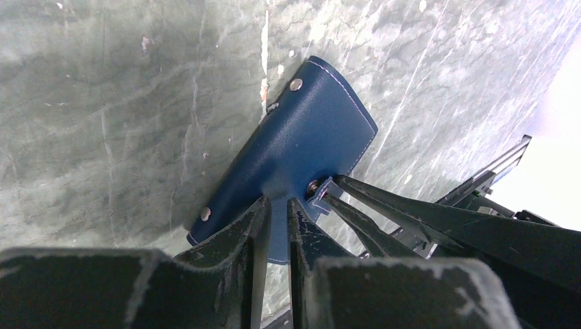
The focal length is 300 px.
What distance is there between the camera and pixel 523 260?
111 millimetres

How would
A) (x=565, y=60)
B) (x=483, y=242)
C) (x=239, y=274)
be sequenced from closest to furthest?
(x=239, y=274) → (x=483, y=242) → (x=565, y=60)

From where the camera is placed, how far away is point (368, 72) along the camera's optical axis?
0.583 ft

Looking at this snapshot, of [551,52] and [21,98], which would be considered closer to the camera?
[21,98]

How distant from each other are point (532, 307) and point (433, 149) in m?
0.204

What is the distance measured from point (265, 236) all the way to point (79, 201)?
0.074 m

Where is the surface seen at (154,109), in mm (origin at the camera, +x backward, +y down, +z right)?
(-109, -21, -50)

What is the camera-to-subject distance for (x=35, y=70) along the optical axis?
0.084 m

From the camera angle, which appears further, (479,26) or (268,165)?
(479,26)

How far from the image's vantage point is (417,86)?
8.73 inches

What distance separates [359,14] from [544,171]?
0.676m

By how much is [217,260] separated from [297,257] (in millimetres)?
20

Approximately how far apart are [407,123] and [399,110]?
2.2 cm

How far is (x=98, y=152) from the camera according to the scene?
4.07 inches

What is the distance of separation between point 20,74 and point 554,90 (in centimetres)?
74.8

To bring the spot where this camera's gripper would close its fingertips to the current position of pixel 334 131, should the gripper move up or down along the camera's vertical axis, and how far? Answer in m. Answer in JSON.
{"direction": "up", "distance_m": 0.036}

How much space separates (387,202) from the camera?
0.494ft

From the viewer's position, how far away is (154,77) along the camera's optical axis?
0.341 ft

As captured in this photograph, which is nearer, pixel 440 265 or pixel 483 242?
pixel 440 265

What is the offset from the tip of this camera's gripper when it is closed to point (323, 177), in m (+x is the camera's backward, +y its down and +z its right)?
(-0.022, -0.011, 0.025)

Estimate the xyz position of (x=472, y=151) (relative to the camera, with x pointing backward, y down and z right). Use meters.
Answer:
(-0.388, -0.020, 0.242)

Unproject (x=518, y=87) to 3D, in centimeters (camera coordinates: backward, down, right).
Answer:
(-39.0, -10.5, 30.6)

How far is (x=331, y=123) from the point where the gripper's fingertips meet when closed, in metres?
0.049

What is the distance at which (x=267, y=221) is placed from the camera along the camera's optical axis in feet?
0.461

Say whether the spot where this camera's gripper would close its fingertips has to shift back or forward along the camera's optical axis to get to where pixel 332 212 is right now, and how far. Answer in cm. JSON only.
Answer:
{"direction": "forward", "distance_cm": 7.8}

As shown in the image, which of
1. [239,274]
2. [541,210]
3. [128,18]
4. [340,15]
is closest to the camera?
[239,274]

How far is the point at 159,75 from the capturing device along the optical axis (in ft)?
0.344
